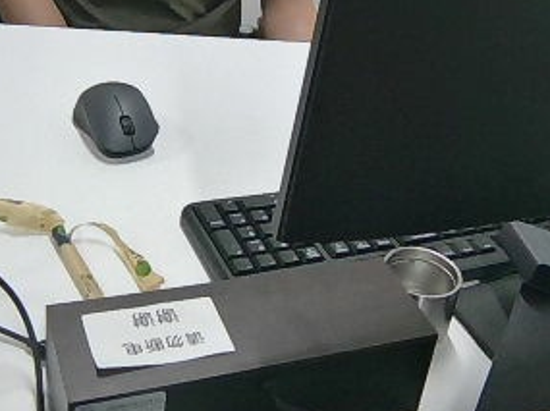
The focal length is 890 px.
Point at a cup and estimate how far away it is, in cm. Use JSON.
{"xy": [427, 273], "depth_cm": 65.0}
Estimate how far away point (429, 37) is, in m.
0.450
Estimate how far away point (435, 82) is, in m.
0.468
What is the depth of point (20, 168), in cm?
76.7
